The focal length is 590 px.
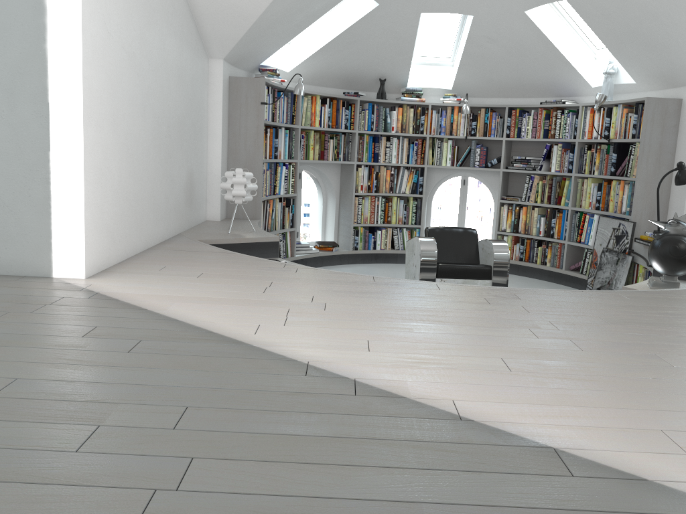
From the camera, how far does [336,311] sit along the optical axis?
8.61 feet

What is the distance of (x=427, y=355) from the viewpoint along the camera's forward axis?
211cm

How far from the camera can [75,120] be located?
2.89 meters

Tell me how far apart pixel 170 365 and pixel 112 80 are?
197 centimetres

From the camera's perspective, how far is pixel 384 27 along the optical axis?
6.52 meters

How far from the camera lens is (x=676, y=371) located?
2.07 meters

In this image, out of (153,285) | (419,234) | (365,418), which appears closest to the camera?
(365,418)

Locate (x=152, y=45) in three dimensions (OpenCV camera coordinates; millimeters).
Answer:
(-1232, -1256, 3839)

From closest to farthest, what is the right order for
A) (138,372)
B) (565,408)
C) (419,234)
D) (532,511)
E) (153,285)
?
1. (532,511)
2. (565,408)
3. (138,372)
4. (153,285)
5. (419,234)

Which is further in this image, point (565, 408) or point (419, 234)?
point (419, 234)

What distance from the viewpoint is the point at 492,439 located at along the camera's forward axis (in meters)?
1.50

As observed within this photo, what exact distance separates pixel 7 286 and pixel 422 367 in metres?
2.01

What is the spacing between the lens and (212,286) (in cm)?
297

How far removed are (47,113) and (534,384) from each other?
251cm

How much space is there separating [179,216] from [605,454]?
3805 mm

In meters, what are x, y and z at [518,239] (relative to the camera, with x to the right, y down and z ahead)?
(2.20, 0.01, 7.46)

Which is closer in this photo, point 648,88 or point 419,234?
point 648,88

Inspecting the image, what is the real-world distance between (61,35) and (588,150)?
5.48 meters

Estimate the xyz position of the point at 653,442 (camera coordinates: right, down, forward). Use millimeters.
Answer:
(797, 523, 1524)

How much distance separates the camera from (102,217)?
3.18 meters

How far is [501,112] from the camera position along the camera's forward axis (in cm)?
751

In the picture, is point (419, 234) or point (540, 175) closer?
point (540, 175)

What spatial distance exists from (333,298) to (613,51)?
4625 mm
